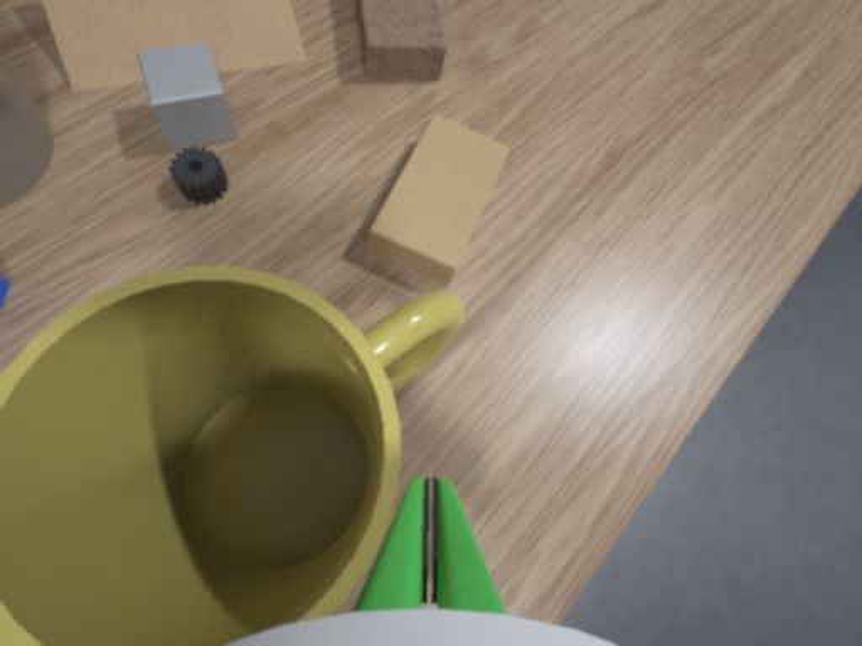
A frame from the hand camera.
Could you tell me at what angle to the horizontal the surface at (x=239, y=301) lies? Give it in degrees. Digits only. 90
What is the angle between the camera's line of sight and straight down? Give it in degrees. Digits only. 21
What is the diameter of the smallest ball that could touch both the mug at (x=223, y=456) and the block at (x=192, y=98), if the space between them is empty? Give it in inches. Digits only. 5
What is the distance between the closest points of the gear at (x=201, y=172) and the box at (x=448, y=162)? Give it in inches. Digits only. 3
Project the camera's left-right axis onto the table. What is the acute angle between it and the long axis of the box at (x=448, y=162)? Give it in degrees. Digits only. 67
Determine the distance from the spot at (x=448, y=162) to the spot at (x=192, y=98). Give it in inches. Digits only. 4
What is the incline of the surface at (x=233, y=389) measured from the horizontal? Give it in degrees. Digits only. 89
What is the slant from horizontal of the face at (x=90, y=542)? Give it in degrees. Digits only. 90
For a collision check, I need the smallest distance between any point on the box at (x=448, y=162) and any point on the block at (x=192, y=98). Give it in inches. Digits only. 3
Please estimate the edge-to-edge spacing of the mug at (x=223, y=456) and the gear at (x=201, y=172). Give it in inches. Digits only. 3
